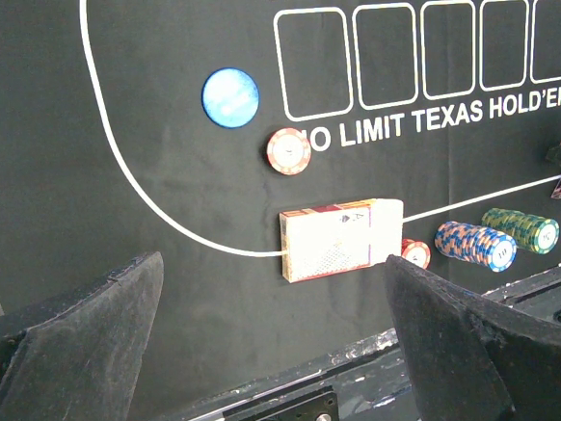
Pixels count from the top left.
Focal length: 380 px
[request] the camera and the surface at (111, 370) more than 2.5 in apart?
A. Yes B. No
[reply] A
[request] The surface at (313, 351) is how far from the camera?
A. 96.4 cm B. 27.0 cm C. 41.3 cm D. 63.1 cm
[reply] C
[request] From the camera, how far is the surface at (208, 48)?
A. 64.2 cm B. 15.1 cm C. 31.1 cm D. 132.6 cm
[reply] C
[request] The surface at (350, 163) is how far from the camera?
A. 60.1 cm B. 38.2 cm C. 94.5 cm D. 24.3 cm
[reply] B
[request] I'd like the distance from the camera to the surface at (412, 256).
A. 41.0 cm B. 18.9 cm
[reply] A
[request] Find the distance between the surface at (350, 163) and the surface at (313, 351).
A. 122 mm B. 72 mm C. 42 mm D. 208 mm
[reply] D
